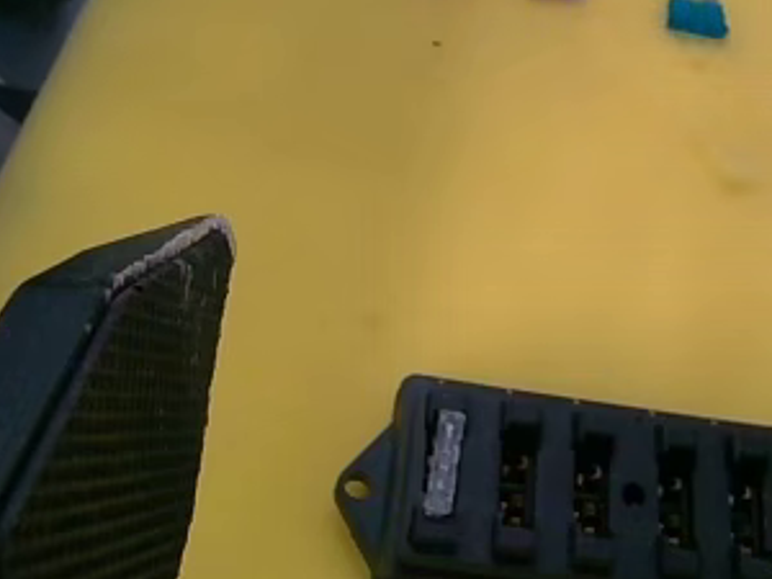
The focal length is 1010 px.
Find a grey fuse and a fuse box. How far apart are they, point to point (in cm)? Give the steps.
Grey fuse: pixel (441, 461), depth ~ 18.6 cm
Fuse box: pixel (603, 526), depth ~ 18.9 cm
Gap across the image ~ 3.3 cm
Depth gap = 18.9 - 18.6 = 0.3 cm
Distance = sqrt(gap across the image**2 + depth gap**2) = sqrt(3.3**2 + 0.3**2) = 3.3 cm
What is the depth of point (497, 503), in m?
0.187
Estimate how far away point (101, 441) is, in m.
0.069
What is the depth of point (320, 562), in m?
0.204
